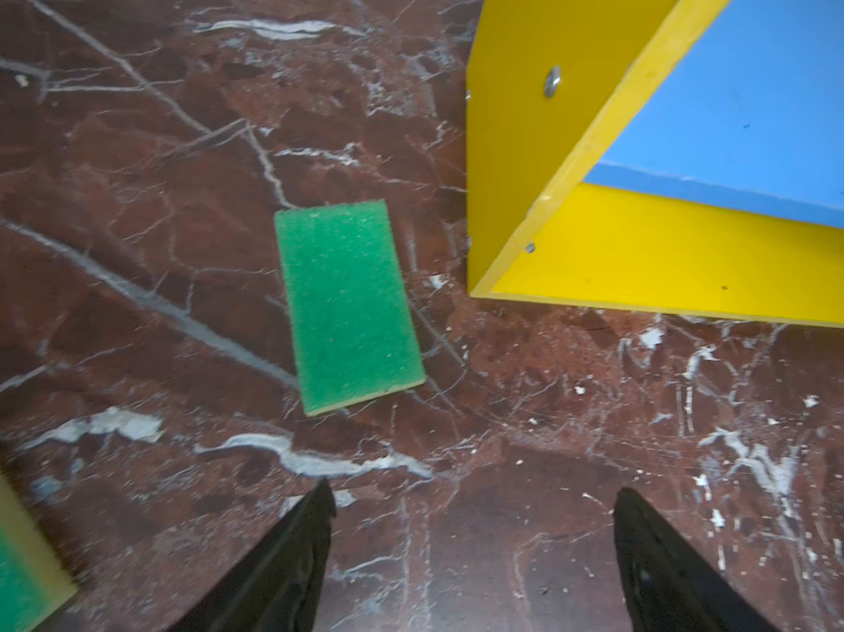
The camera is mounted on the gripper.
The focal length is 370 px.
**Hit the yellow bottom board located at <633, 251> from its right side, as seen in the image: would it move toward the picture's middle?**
Yes

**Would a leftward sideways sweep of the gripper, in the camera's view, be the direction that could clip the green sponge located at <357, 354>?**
Yes

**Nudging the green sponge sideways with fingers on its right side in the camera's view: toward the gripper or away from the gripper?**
Away from the gripper

